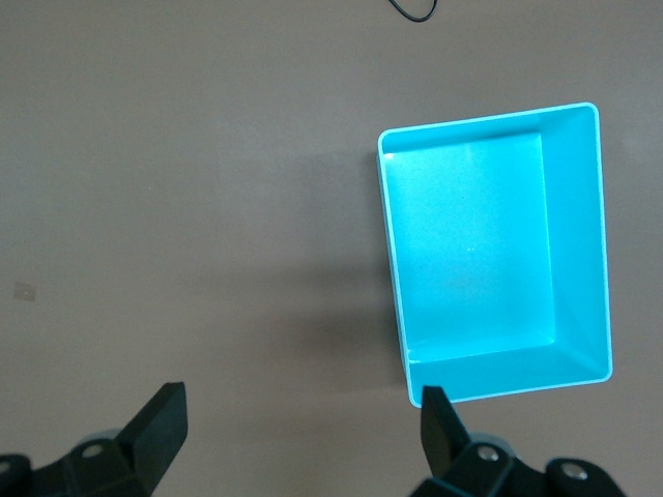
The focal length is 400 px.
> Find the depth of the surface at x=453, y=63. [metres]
The z-distance from the camera to the surface at x=453, y=63 is 0.521 metres.
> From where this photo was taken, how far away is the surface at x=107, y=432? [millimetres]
Along the camera's viewing axis, the surface at x=107, y=432 is 575 millimetres out.
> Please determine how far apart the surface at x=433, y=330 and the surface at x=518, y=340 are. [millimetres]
The straight-line distance between the surface at x=433, y=330 and the surface at x=518, y=340 is 121 millimetres.
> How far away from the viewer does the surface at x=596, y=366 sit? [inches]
The surface at x=596, y=366 is at a depth of 19.0 inches.
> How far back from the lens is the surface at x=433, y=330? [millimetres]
In camera coordinates, the surface at x=433, y=330 has a depth of 558 millimetres.
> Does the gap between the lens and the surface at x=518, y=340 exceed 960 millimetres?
no
